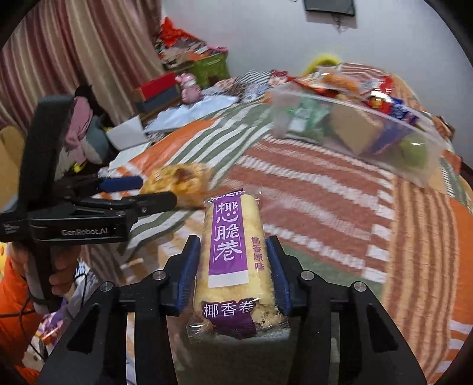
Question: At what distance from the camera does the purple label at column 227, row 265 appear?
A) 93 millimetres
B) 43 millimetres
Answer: A

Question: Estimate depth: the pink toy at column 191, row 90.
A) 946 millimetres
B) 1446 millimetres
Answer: A

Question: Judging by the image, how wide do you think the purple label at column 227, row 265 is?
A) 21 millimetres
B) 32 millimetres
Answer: A

